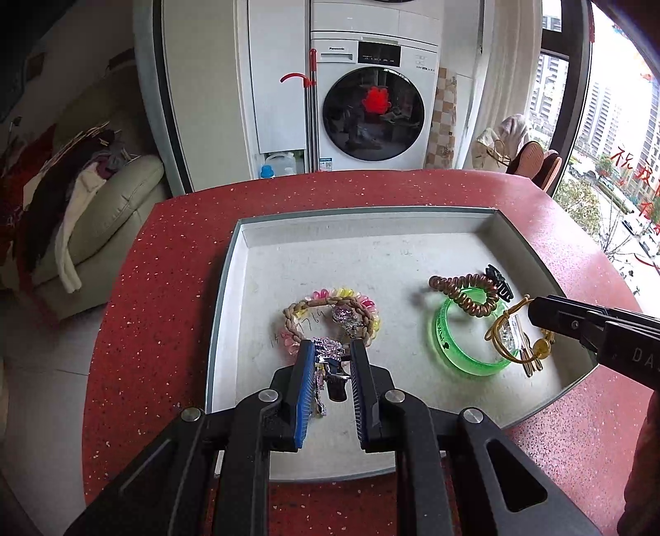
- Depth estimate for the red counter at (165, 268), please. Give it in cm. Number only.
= 23.6
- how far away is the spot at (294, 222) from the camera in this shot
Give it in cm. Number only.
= 23.5
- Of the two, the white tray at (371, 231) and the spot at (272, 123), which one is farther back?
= spot at (272, 123)
